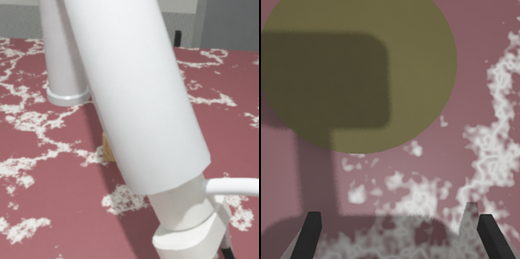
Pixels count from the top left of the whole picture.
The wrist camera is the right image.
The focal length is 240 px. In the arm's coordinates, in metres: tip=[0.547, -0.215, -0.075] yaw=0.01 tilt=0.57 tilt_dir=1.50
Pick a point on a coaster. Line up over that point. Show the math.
Coaster: at (357, 60)
Spot straight below the gripper: (398, 216)
Error right in the picture ≈ -0.021 m
Error up in the picture ≈ 0.071 m
Picture right, in the arm's axes = (cos(yaw), sin(yaw)) = (cos(0.01), sin(0.01)) = (1.000, 0.010)
Picture up, in the arm's axes = (-sin(yaw), cos(yaw)) = (-0.010, 1.000)
Move = error right × picture right + error up × picture up = -0.021 × (1.000, 0.010) + 0.071 × (-0.010, 1.000) = (-0.022, 0.071) m
New position = tip + move = (0.547, -0.215) + (-0.022, 0.071) = (0.525, -0.144) m
Length of the move = √((-0.022)² + 0.071²) = 0.074 m
Lined up before moving (within 0.02 m)? 0.074 ≥ 0.02, so no
